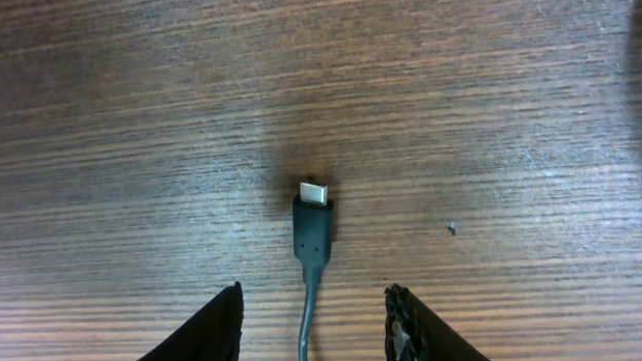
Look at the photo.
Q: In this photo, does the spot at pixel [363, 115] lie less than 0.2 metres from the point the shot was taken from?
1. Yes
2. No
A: 1. Yes
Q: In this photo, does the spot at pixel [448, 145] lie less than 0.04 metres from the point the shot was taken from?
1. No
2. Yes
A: 1. No
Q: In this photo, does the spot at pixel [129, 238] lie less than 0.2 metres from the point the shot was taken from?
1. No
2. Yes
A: 2. Yes
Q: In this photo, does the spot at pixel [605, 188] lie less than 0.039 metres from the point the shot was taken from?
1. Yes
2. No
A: 2. No
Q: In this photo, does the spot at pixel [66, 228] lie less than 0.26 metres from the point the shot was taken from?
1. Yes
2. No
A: 1. Yes
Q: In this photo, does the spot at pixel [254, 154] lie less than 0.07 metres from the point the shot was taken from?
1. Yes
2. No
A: 2. No
